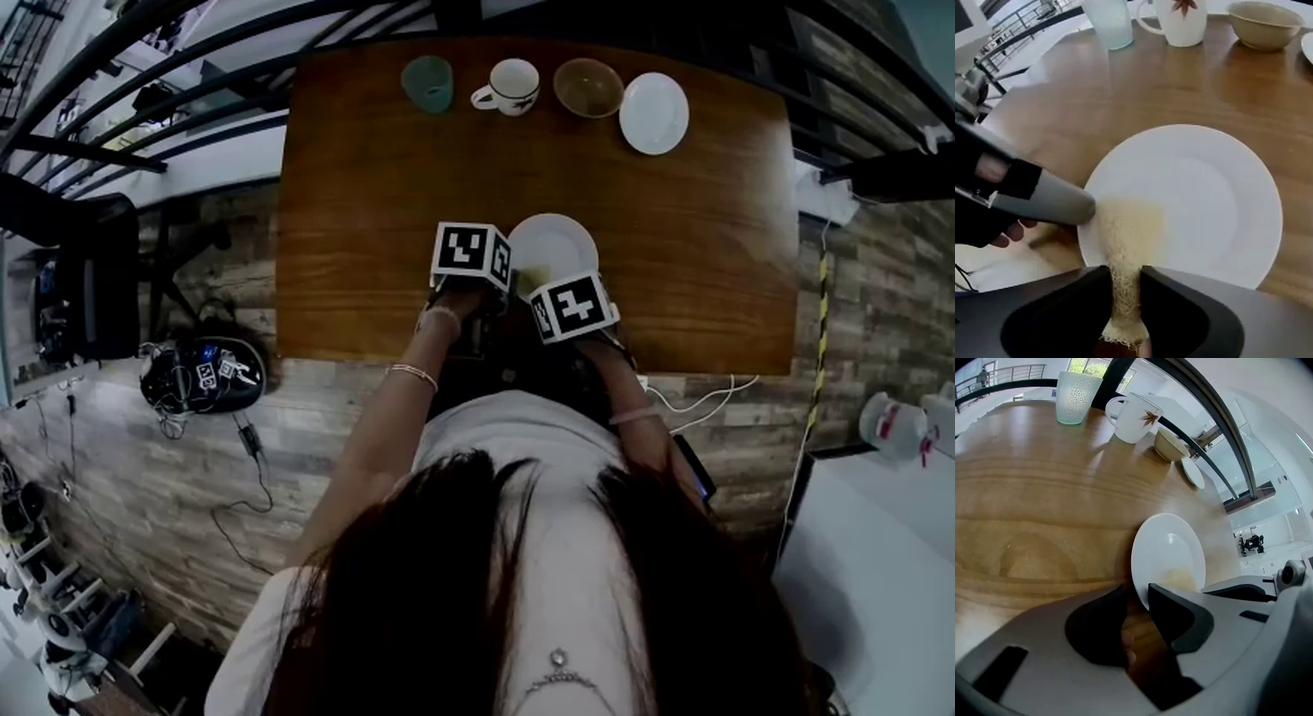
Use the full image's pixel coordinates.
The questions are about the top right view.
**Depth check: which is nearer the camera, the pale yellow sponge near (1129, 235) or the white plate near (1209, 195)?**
Out of the pale yellow sponge near (1129, 235) and the white plate near (1209, 195), closest to the camera is the pale yellow sponge.

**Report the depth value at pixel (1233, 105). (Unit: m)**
Along the camera's viewing axis, pixel (1233, 105) is 0.162 m out.

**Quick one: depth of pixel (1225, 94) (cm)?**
Relative to the camera, pixel (1225, 94) sits at a depth of 17.1 cm.

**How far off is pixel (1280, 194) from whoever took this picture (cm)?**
The estimated depth of pixel (1280, 194) from the camera is 11.4 cm.

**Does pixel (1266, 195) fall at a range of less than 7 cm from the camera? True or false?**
false

